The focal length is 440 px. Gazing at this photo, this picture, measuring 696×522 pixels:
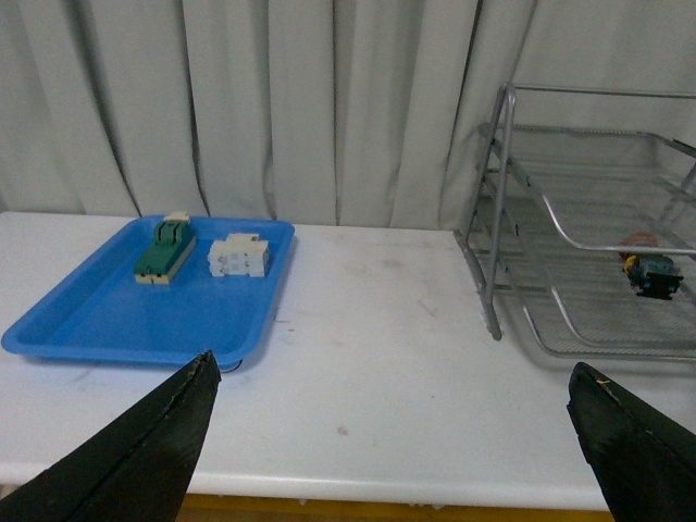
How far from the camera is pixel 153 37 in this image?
0.592 m

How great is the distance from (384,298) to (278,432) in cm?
24.9

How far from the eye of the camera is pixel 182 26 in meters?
0.591

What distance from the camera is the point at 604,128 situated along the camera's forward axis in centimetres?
63.1

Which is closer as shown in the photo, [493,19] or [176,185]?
[493,19]

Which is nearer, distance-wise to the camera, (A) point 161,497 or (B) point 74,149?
(A) point 161,497

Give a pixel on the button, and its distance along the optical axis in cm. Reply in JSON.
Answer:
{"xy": [653, 273], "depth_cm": 49.4}

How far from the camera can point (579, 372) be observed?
0.097m

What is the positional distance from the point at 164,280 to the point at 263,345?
0.203 metres

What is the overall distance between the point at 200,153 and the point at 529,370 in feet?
1.826

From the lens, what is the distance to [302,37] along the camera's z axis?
57.3 centimetres

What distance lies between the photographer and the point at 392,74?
621 mm

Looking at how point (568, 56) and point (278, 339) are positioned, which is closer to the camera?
point (278, 339)

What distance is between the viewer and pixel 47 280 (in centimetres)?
59.8

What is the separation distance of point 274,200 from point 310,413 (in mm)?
412

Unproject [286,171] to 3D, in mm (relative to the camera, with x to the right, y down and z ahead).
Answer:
(-96, -150, 680)

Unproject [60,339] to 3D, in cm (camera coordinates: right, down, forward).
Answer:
(-33.4, 8.4, 49.9)

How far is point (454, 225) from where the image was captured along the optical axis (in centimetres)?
73.3
